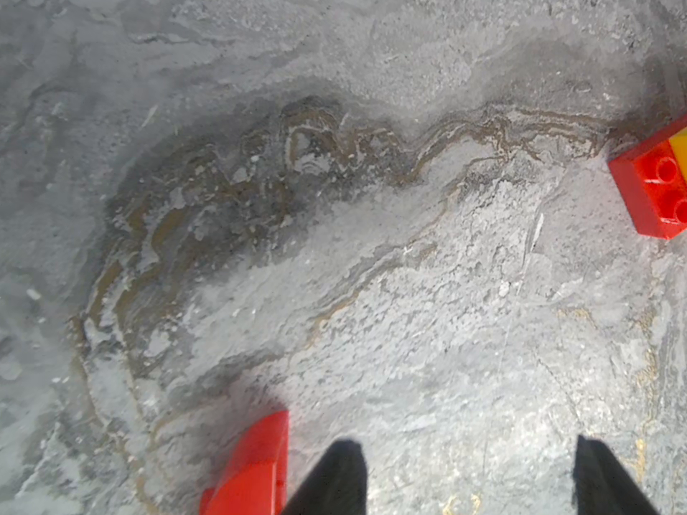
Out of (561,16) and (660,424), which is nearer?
(561,16)

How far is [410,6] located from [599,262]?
0.116 m

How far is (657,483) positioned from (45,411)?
0.725ft

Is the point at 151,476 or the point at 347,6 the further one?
the point at 151,476

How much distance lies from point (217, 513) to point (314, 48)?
0.436 feet

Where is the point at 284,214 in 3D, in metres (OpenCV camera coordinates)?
(-0.018, -0.014, 0.173)

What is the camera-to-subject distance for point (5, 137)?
0.171 m

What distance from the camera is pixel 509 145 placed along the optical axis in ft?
0.551

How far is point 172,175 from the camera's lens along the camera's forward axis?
172mm

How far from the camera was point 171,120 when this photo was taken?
0.556 ft

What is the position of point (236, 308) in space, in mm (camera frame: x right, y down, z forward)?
(-32, 15, 177)

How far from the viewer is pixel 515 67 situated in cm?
16.4

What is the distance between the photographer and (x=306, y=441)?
183 millimetres

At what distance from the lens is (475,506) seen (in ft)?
0.612

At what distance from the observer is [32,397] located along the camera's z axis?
7.14 inches

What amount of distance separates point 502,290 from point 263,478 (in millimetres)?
94

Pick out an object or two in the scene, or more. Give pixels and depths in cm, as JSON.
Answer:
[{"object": "tipped red brick", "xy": [239, 506], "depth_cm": 15.2}]
